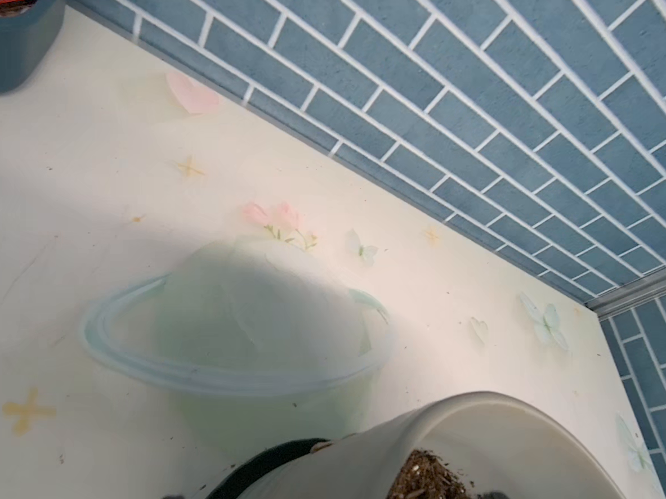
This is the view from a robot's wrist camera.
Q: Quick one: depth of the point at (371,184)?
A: 50.2 centimetres from the camera.
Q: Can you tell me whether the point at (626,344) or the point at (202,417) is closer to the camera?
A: The point at (202,417) is in front.
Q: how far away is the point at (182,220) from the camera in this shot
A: It's roughly 31.9 centimetres from the lens.
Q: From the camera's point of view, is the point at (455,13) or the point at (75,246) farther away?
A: That would be the point at (455,13).
